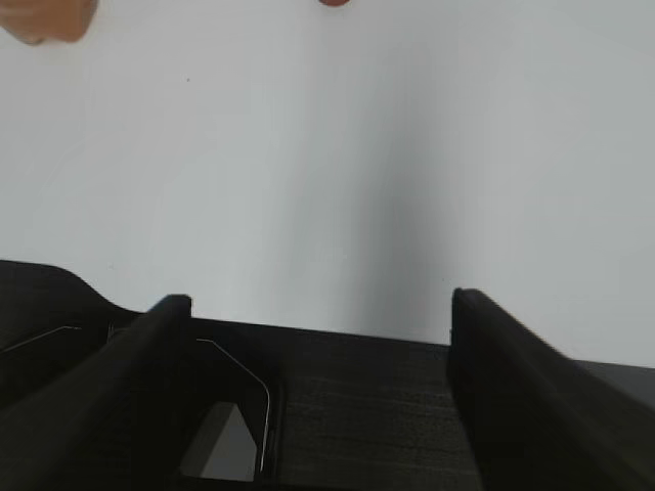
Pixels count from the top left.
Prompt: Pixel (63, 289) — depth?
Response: 1125 mm.

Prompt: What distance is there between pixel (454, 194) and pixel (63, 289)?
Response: My estimate is 1043 mm.

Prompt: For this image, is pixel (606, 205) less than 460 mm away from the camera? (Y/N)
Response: Y

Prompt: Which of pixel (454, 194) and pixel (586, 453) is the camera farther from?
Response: That would be pixel (454, 194).

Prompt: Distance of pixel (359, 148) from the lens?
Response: Its depth is about 349 mm.

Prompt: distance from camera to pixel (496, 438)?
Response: Close to 96 mm.

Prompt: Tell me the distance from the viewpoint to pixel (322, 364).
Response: Depth: 1110 mm.

